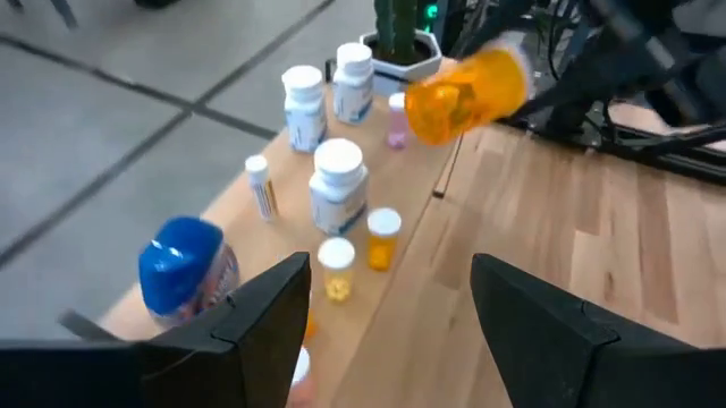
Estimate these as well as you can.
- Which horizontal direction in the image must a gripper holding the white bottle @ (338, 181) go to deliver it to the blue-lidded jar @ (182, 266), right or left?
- left
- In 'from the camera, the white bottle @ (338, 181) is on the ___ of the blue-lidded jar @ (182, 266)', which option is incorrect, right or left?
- left
